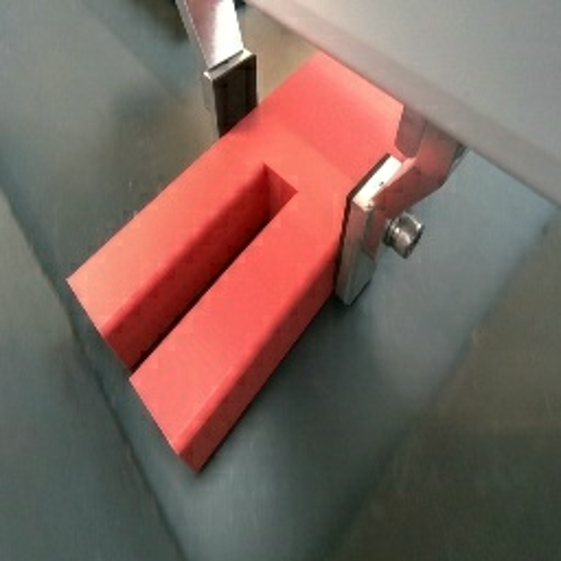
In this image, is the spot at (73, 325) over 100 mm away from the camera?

yes

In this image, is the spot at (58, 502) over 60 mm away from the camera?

yes

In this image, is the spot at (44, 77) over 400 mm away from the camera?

no

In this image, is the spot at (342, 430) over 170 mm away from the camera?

no

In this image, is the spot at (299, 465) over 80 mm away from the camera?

yes

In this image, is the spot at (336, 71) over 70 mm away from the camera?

yes

